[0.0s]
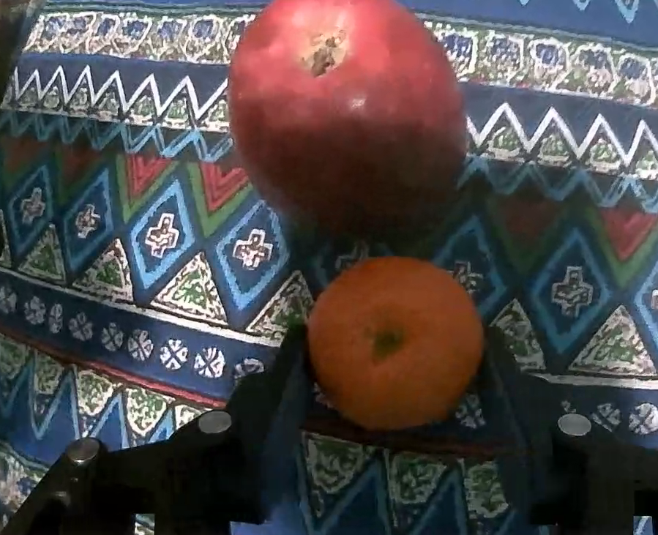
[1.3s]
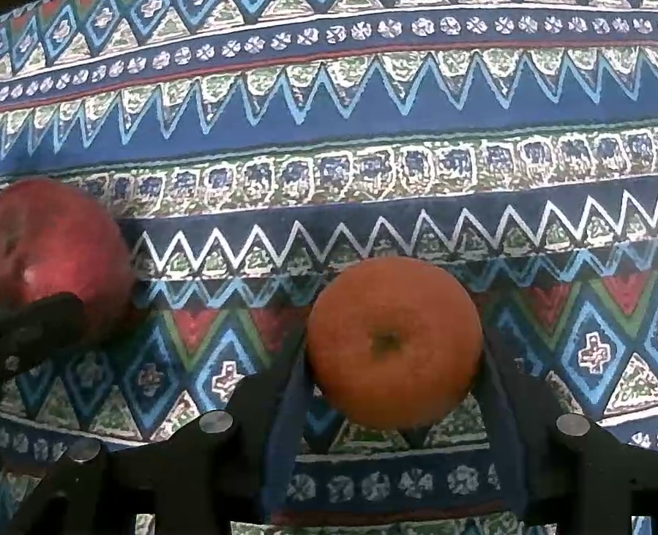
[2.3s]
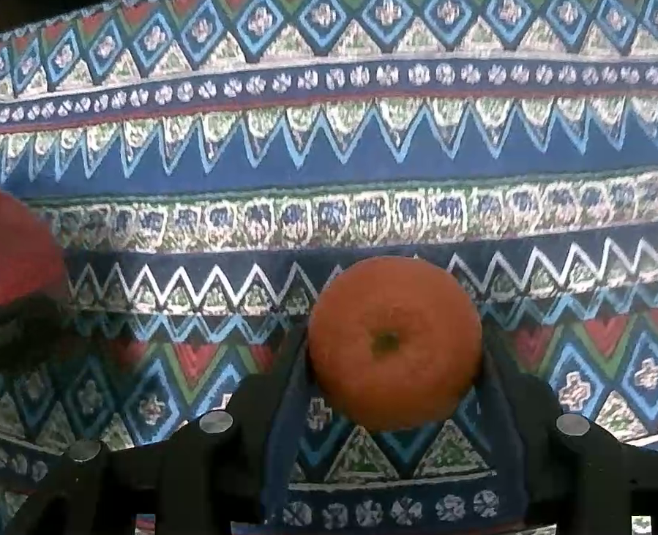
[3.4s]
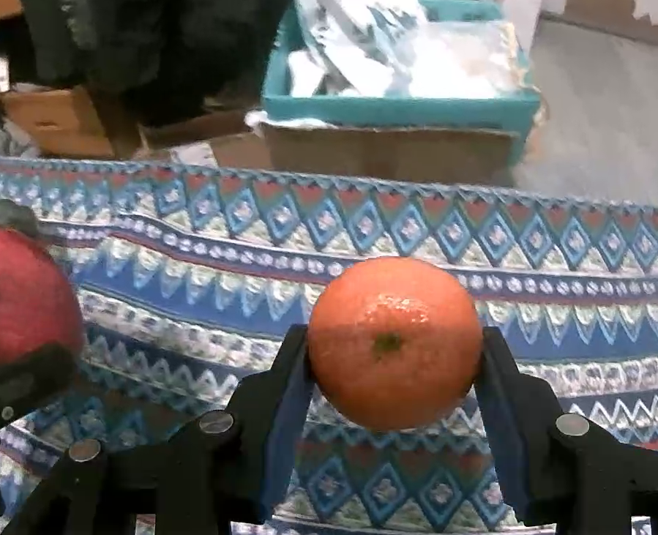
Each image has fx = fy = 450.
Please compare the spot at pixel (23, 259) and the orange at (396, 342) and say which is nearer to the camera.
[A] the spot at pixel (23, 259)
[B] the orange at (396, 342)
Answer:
B
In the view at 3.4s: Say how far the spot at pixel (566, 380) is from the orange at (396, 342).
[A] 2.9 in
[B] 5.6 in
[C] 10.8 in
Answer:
C
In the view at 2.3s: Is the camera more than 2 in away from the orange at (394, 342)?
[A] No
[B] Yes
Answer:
B
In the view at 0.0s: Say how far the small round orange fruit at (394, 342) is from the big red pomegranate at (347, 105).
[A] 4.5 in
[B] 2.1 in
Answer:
B
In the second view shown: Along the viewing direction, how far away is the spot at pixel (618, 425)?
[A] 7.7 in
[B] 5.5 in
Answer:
B
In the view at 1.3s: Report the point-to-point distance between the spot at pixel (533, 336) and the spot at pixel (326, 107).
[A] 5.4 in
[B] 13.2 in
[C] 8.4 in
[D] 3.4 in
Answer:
A
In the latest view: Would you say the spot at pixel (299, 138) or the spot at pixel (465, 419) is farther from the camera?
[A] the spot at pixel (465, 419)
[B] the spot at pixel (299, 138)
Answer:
B
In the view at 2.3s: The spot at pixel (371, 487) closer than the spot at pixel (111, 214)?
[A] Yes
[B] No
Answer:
A
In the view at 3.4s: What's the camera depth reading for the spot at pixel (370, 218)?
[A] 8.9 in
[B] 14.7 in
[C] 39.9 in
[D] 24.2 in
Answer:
B
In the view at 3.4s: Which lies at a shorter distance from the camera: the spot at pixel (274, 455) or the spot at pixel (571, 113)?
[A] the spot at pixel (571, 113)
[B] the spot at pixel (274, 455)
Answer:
B
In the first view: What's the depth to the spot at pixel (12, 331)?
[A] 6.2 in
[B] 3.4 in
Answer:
A
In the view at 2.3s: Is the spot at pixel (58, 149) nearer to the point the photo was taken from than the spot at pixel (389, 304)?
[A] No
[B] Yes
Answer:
A
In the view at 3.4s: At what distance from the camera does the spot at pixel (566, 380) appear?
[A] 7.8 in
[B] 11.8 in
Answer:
B
